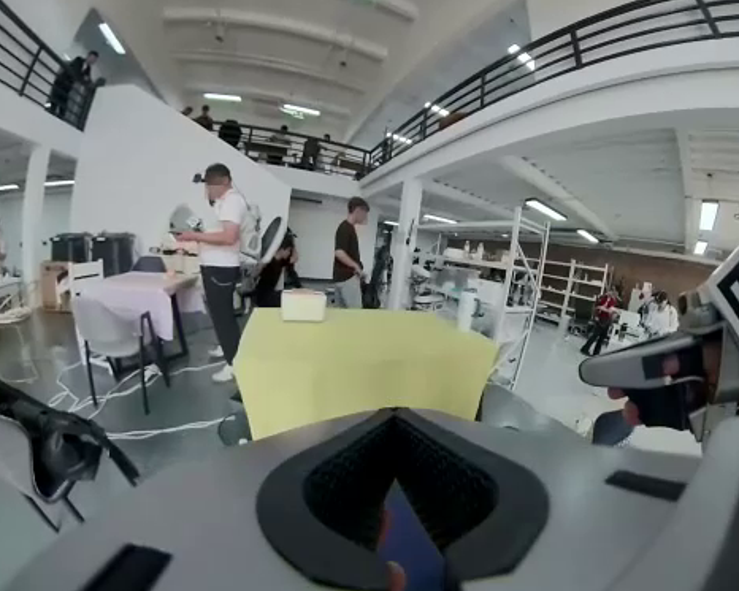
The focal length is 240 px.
Along the camera's viewing axis, the yellow table at (356, 373) is 0.83 m out.
Given pixel (168, 322) and pixel (170, 213), the farther one from the lens is pixel (170, 213).
The vector from the yellow table at (356, 373) to pixel (168, 322) has a length of 1.41 m.
Weighing pixel (329, 121) against pixel (452, 148) for camera distance, the nearer is pixel (452, 148).
In camera coordinates, pixel (371, 179) has a depth of 4.94 m.
Pixel (238, 398) is at a depth of 1.13 m.
Going straight from pixel (371, 179) to pixel (329, 121) covers 5.07 m.
The vector from pixel (238, 398) to pixel (487, 130) has a length of 3.17 m.
